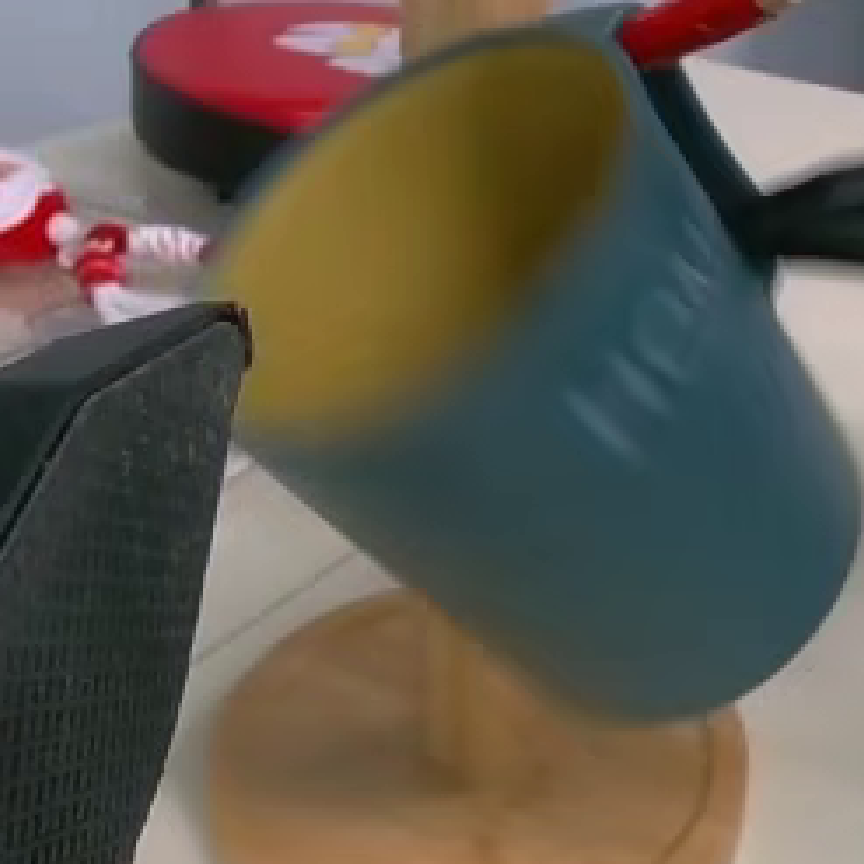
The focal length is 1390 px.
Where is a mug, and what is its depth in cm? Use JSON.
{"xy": [529, 376], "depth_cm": 19.0}
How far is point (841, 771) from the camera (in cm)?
32.5
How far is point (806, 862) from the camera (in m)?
0.300
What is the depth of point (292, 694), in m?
0.328
